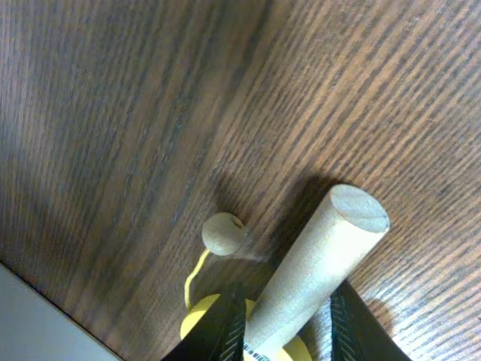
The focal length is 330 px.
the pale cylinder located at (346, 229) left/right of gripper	Right
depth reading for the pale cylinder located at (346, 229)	7.0 cm
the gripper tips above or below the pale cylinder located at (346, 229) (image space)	Below
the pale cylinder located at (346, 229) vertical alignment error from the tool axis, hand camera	Up 3.2 cm
